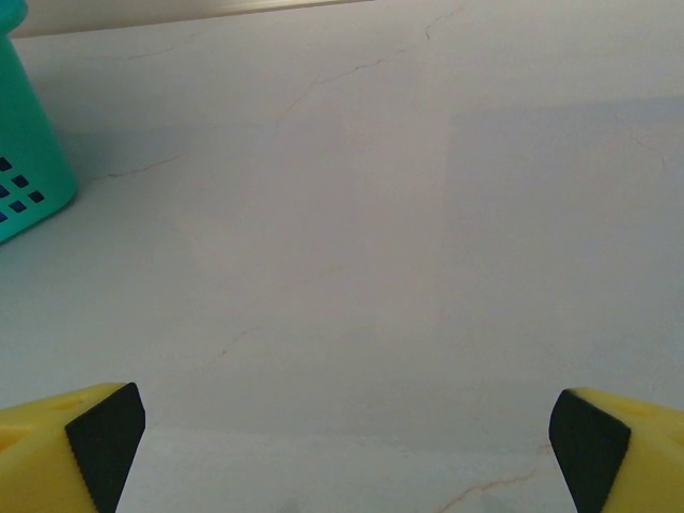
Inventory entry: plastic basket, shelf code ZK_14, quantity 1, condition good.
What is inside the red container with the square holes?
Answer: The container with the square holes is teal green, not red, and its contents can't be seen.
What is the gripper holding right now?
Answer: Nothing, it's empty.
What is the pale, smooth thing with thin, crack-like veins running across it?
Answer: It is a flat surface with a marble look, like a tabletop or countertop.
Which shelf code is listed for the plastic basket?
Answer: ZK_14
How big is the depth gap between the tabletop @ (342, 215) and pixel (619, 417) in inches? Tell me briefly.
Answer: I'd say 5.8 inches.
